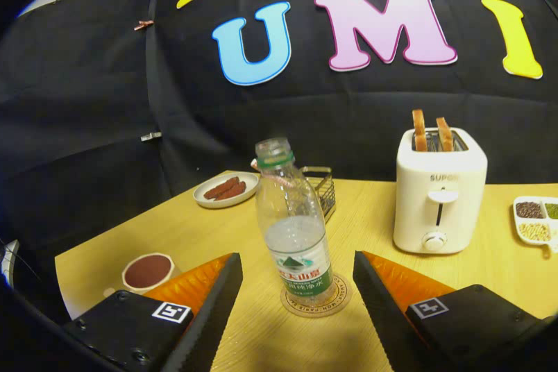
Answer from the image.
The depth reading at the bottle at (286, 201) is 17.6 cm.
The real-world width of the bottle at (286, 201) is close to 5.5 cm.
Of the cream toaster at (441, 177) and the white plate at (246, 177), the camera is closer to the cream toaster.
